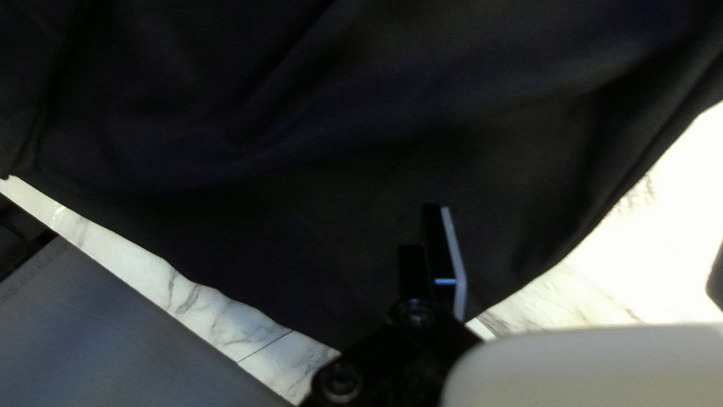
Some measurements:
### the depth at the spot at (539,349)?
Around 0.072 m.

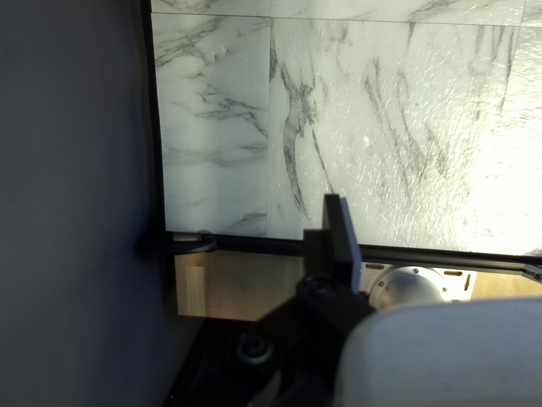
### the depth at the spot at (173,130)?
Around 0.589 m.

